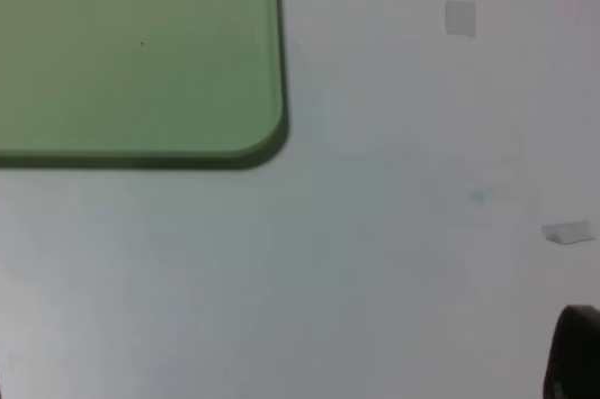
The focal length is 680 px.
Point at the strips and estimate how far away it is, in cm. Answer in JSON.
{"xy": [462, 18], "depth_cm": 46.8}
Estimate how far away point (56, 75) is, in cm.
42.4
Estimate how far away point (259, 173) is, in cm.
40.5
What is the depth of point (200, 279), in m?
0.371
